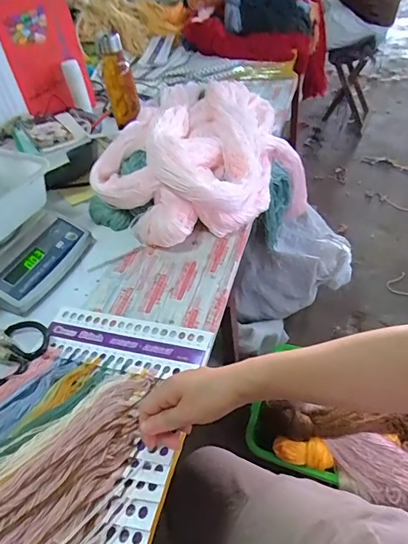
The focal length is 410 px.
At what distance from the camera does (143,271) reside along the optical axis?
671 millimetres

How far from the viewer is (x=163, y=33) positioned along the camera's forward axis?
1.426 meters

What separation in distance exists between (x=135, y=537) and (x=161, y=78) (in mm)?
1224

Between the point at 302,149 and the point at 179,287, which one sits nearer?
the point at 179,287

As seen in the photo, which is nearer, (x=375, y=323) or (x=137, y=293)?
(x=137, y=293)

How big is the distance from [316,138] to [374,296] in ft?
3.684

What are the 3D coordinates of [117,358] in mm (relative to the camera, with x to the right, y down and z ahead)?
(-114, 115, 547)

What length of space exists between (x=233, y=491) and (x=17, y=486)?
30.0 cm

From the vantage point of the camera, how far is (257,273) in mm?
1124

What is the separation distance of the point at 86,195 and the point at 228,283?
39.7cm

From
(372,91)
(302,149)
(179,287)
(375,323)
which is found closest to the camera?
(179,287)

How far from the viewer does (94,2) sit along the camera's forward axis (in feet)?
4.452

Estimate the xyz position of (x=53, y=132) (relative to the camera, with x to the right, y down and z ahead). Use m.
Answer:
(-0.309, -0.287, 0.847)

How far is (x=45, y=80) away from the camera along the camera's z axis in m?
1.017

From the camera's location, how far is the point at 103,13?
133.7 cm

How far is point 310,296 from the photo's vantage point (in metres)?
1.216

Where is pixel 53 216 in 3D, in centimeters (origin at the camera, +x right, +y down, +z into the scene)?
(-26.1, -9.6, 71.4)

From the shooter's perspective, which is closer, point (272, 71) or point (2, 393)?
point (2, 393)

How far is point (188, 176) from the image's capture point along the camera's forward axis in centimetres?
64.2

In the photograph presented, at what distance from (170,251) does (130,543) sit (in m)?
0.421

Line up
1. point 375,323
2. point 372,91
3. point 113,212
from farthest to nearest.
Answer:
point 372,91, point 375,323, point 113,212

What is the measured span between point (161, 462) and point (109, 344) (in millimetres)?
185

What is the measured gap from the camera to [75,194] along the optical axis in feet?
2.838
